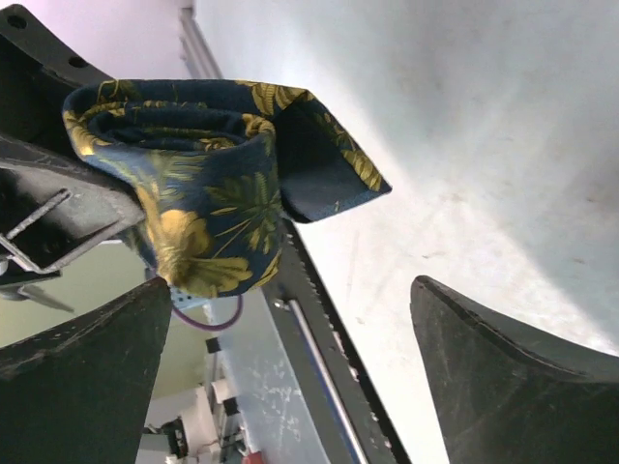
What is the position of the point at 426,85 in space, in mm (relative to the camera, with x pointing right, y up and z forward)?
(50, 63, 180)

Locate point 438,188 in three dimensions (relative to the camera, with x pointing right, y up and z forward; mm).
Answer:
(57, 19, 186)

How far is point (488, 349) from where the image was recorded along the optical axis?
0.090 metres

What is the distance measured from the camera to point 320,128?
0.157 m

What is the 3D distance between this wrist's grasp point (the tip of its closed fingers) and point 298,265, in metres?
0.200

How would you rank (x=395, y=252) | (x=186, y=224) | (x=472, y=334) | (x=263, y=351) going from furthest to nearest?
(x=263, y=351), (x=395, y=252), (x=186, y=224), (x=472, y=334)

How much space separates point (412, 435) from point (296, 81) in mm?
240

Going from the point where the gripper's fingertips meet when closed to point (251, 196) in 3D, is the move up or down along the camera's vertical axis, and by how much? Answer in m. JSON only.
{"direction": "up", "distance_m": 0.029}

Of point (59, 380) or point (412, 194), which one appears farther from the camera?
point (412, 194)

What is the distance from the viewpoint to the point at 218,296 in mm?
149

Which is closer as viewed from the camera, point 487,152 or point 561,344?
point 561,344

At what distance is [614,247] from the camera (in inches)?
4.90

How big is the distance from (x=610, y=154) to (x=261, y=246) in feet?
0.355

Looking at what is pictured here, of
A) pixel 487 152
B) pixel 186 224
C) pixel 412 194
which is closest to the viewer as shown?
pixel 186 224

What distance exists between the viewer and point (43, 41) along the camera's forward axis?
7.51 inches

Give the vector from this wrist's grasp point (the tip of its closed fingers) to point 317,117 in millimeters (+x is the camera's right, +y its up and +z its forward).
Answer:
(10, 60, 5)

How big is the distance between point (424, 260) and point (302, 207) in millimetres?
66

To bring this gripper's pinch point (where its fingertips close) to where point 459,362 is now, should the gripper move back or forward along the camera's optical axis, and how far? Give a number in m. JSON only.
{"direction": "back", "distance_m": 0.043}

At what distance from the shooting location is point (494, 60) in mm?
149

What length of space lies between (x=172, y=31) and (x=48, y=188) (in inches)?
21.10

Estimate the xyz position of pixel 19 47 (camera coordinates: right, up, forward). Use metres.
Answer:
(-0.134, 0.085, 0.185)

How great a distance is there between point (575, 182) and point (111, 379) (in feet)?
0.470

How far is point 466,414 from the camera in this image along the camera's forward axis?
0.337 feet

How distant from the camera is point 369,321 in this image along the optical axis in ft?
0.859

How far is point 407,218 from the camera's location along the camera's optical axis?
0.209 m

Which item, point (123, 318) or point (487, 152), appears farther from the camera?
point (487, 152)
